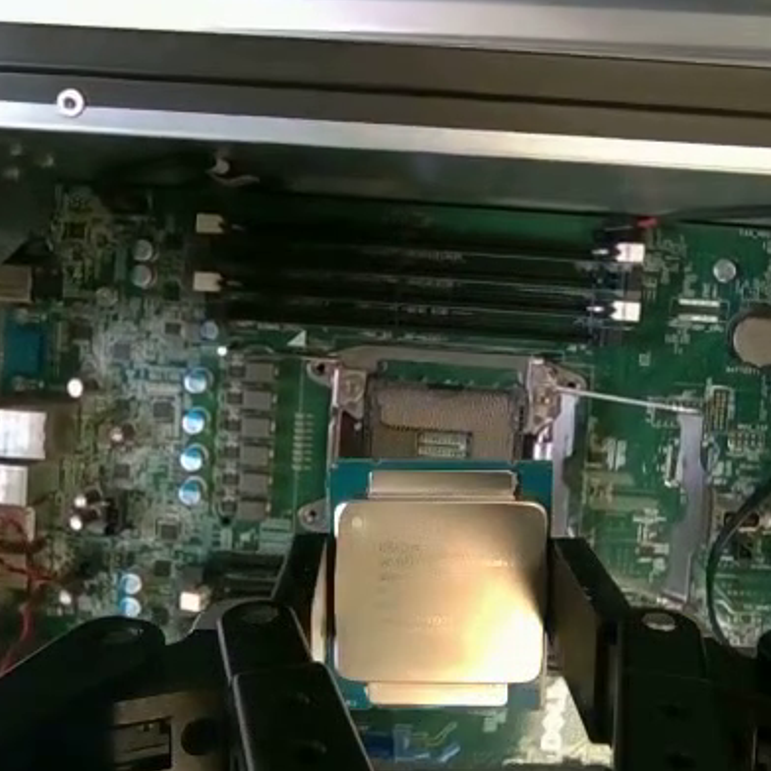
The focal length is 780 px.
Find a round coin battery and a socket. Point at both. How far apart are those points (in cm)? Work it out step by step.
Round coin battery: pixel (762, 339), depth: about 28.2 cm
Socket: pixel (437, 419), depth: about 28.7 cm
Difference in the image plane: about 12.2 cm
Depth difference = 28.7 - 28.2 = 0.5 cm
Straight-line distance = sqrt(difference in the image plane^2 + depth difference^2) = sqrt(12.2^2 + 0.5^2) = 12.2 cm
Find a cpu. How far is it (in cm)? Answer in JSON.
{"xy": [437, 593], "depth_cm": 14.1}
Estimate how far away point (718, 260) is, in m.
0.284
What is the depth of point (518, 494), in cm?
15.0
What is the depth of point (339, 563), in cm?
14.2
